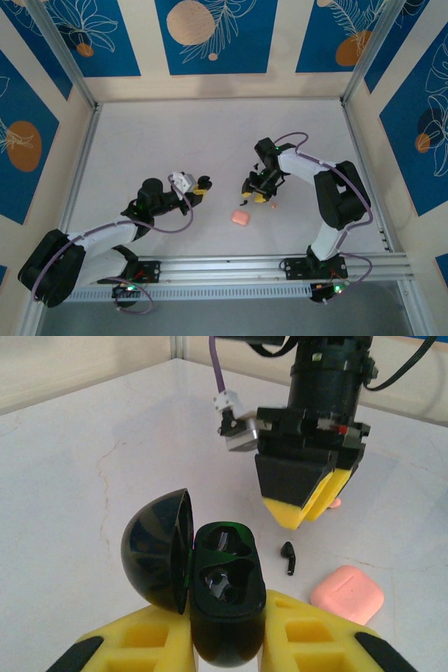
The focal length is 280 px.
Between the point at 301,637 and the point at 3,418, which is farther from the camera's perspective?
the point at 3,418

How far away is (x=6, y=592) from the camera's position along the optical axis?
0.228 meters

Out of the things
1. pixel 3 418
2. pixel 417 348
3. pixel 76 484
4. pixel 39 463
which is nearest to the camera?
pixel 76 484

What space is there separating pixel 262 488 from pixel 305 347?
0.116 metres

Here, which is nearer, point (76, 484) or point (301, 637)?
point (301, 637)

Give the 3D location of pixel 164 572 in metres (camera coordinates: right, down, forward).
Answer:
(-0.014, 0.016, 0.063)

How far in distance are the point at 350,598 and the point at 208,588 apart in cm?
19.0

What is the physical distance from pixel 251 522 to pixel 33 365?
50.1cm

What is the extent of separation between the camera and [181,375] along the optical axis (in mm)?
651

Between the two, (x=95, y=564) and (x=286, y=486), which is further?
(x=95, y=564)

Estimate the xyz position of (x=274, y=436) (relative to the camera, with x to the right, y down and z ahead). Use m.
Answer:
(0.041, -0.054, 0.222)

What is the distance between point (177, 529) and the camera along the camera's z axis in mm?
72

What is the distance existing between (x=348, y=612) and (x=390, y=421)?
458 mm

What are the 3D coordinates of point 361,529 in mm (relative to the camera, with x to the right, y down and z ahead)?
(155, 29, 309)

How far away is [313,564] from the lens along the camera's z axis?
269 mm

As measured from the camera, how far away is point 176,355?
78.0 cm

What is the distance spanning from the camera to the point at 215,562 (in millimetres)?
81

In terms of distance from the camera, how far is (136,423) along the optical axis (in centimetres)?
46.1

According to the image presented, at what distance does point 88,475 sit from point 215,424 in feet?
0.739

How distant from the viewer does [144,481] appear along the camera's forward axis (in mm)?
347

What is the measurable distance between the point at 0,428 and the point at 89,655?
50.8 centimetres

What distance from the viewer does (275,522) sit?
30.8 cm

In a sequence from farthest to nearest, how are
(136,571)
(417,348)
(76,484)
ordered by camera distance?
(417,348) > (76,484) > (136,571)
